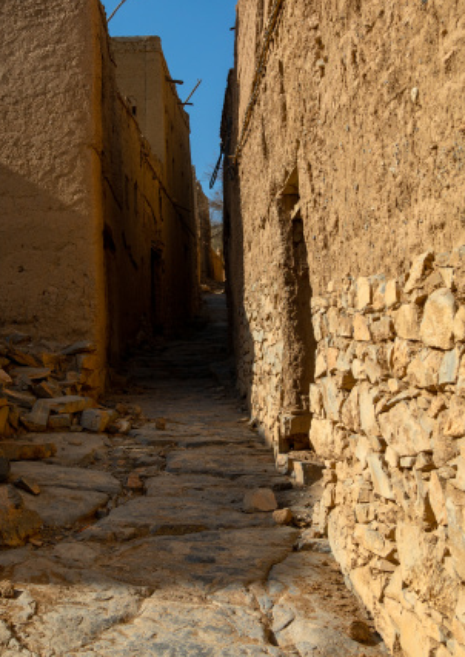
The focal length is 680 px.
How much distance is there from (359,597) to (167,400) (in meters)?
5.86

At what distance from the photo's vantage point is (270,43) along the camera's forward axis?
544cm

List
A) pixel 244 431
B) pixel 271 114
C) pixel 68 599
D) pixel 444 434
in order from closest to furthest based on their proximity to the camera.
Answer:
pixel 444 434, pixel 68 599, pixel 271 114, pixel 244 431

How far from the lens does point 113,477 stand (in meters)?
5.13

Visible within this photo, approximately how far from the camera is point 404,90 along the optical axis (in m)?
2.34

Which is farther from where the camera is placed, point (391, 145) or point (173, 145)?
point (173, 145)

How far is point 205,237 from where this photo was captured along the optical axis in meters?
27.6

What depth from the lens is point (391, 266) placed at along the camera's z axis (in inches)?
101

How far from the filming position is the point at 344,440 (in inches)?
133

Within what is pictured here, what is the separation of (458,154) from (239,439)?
4.73 metres

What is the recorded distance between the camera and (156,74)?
15.4 metres

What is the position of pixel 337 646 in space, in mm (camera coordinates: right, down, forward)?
(398, 1221, 2862)

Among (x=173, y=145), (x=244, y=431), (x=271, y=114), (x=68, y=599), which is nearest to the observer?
(x=68, y=599)

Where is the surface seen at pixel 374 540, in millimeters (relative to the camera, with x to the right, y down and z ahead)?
(559, 835, 2912)

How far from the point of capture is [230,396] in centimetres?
905

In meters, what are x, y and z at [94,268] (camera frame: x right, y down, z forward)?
(-1.56, -0.68, 7.63)

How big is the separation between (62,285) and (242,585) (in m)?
4.93

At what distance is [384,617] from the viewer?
9.42 ft

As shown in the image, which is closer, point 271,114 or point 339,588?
point 339,588

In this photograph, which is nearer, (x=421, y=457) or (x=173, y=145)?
(x=421, y=457)

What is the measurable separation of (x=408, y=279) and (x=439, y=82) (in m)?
0.65

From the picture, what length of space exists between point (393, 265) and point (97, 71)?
266 inches

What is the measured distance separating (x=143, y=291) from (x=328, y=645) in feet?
34.0
